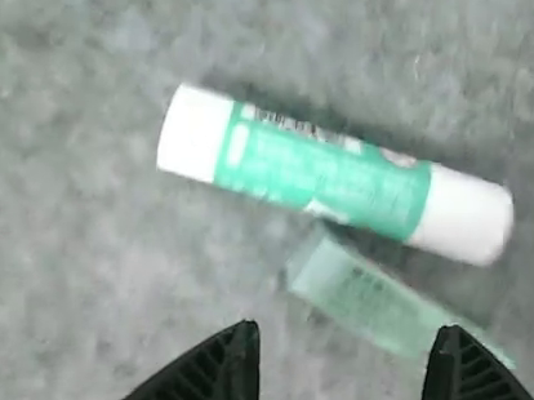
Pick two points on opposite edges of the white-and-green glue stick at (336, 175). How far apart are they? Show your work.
Actual span ≈ 1.8 cm
Opposite edges: (324, 216), (349, 137)
Span in pixels = √((349 - 324)² + (216 - 137)²) = 83 px
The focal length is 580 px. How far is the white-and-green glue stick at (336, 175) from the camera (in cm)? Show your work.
Depth = focal length · actual span / span in pixels = 580 · 1.8 / 83 = 12.6 cm
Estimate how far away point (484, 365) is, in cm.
11.4
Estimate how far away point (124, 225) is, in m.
0.148
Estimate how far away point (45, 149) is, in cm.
14.2
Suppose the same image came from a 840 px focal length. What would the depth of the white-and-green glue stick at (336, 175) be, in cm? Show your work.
Depth = focal length · actual span / span in pixels = 840 · 1.8 / 83 = 18.2 cm
